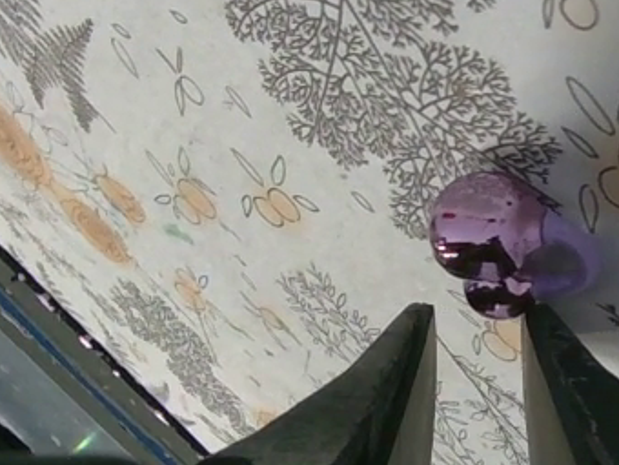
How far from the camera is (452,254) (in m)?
0.129

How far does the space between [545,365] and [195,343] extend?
206 mm

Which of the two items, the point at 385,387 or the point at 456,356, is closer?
the point at 385,387

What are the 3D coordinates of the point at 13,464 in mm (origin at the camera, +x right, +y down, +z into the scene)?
(-12, 10, 37)

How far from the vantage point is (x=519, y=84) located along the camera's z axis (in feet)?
0.366

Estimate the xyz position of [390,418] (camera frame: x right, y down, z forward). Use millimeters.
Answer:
(10, 21, 91)

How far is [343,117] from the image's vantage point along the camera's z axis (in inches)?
5.77

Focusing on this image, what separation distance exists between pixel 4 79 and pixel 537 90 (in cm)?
18.1

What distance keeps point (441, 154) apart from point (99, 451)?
50.9 cm

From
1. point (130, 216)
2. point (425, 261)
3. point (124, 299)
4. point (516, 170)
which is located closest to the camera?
point (516, 170)

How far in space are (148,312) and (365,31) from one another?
8.00 inches

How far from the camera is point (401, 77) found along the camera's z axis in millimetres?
128

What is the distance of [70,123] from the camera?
0.773 ft

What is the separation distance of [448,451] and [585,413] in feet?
0.448

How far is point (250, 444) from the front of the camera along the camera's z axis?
0.086m

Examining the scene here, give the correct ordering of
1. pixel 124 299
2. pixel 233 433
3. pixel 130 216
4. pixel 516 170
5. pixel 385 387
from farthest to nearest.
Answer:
pixel 233 433 > pixel 124 299 > pixel 130 216 > pixel 516 170 > pixel 385 387

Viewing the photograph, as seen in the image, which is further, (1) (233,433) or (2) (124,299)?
(1) (233,433)

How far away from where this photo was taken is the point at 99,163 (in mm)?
241

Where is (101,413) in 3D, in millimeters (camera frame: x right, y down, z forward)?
(-113, 102, 481)

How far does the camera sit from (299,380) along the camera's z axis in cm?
25.4

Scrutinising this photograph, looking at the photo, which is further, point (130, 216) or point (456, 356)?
point (130, 216)

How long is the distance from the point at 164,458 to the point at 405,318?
36.1 cm

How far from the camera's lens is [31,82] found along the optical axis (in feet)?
0.771
